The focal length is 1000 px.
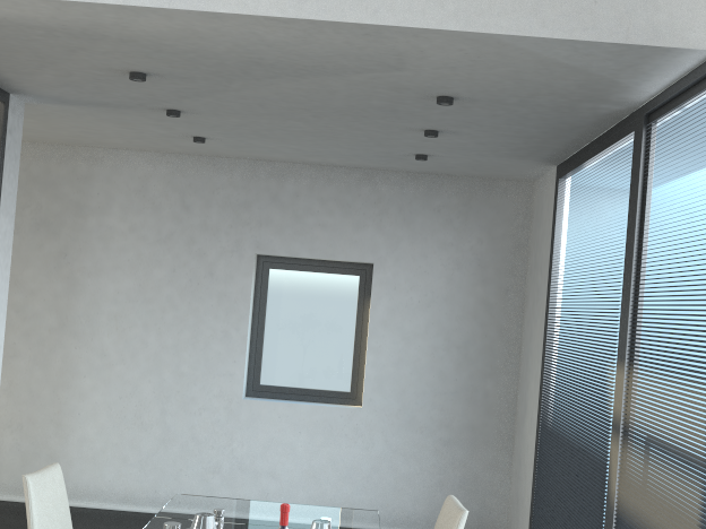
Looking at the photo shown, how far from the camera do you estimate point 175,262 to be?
7.55 m

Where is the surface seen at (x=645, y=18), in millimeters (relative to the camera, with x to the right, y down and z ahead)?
(1061, -892, 3665)

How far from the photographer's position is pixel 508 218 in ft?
24.7

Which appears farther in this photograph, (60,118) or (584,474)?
(60,118)

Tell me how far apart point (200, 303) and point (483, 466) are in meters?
2.44

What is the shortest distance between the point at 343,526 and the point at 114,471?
12.2 feet

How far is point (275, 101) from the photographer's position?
524 cm

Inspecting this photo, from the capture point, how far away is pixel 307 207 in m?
7.56

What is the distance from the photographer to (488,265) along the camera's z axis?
7.53 m

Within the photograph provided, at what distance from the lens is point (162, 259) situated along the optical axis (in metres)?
7.55

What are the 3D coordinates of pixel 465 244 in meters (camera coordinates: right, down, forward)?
(0.84, -0.15, 7.54)

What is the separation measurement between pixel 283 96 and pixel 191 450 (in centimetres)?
339

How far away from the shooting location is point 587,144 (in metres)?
5.76

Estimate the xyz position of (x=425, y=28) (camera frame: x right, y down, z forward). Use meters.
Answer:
(0.27, -0.86, 3.68)

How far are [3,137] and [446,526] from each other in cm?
341

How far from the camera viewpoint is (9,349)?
24.7ft

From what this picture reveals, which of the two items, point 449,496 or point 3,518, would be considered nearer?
point 449,496

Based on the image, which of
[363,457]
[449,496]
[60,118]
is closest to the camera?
[449,496]

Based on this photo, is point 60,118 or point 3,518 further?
point 3,518

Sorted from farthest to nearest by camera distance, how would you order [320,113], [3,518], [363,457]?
[363,457] → [3,518] → [320,113]

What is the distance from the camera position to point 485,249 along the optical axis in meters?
7.54

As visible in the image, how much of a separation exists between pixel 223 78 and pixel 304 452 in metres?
3.54

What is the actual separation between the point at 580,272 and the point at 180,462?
3.45 m
